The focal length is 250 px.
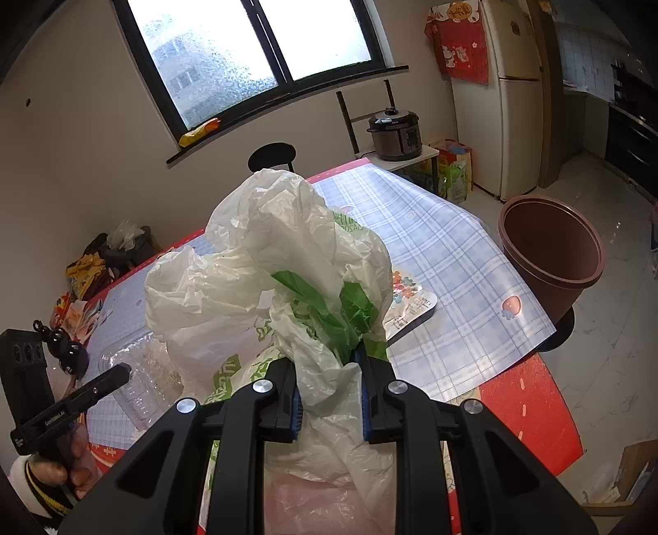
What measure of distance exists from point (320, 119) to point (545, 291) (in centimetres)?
142.7

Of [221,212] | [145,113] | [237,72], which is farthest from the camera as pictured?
[237,72]

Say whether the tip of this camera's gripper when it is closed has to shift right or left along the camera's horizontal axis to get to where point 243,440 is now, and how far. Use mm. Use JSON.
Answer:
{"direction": "left", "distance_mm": 22}

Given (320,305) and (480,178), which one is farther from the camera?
(480,178)

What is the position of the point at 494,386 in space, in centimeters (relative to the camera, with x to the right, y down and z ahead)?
(18.4, 12.4, 21.4)

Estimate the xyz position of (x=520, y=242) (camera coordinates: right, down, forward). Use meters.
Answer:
(0.457, -0.075, 0.467)

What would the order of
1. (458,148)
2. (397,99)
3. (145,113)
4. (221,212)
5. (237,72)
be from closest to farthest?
(221,212) → (145,113) → (237,72) → (397,99) → (458,148)

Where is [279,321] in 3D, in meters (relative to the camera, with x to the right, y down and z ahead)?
(-0.018, 0.017, 0.091)

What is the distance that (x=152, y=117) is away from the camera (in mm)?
951

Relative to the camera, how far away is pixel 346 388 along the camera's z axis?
8.1cm

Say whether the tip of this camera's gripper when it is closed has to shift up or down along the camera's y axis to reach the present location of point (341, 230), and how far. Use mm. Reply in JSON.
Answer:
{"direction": "up", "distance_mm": 55}

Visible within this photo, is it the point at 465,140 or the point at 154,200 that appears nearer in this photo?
the point at 154,200

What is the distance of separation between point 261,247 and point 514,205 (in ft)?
1.831

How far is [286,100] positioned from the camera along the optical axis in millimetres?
1171

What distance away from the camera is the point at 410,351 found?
282 mm

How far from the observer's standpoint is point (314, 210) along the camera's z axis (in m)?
0.102

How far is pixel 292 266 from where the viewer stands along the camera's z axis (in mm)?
93

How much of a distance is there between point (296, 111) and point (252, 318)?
4.826 feet

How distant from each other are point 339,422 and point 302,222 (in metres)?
0.075

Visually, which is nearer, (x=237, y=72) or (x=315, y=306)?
(x=315, y=306)

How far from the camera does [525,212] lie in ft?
1.412

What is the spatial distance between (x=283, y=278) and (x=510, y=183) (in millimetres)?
1804

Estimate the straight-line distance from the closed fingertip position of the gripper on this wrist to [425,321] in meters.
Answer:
0.213

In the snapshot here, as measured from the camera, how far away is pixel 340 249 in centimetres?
10.2

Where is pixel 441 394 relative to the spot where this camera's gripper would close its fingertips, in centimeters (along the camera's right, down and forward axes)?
(12.4, 9.6, 10.5)

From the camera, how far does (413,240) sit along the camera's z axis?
0.397 m

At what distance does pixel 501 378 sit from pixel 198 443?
29.0cm
